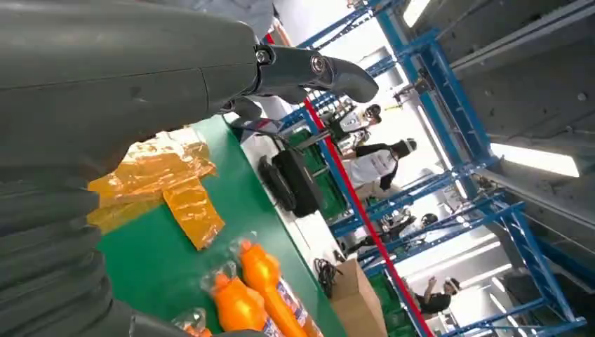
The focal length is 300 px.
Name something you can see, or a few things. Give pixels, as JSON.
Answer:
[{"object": "sheet", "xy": [175, 190]}, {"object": "bottles", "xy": [263, 274]}]

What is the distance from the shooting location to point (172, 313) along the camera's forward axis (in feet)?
1.32

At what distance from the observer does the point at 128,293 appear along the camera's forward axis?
0.35m
